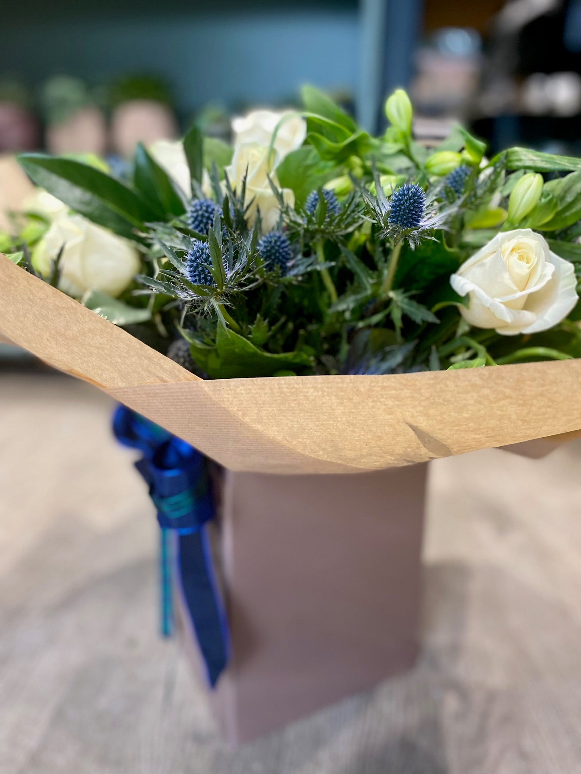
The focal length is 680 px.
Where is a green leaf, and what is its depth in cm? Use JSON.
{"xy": [90, 192], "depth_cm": 44.2}
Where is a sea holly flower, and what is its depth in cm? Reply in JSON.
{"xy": [405, 213], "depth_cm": 32.5}
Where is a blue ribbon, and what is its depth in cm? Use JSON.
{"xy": [187, 529], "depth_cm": 46.8}
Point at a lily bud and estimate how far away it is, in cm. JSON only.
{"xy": [524, 197], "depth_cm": 36.4}
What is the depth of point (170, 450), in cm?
47.4
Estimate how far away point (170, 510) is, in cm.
45.2
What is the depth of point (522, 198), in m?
0.37
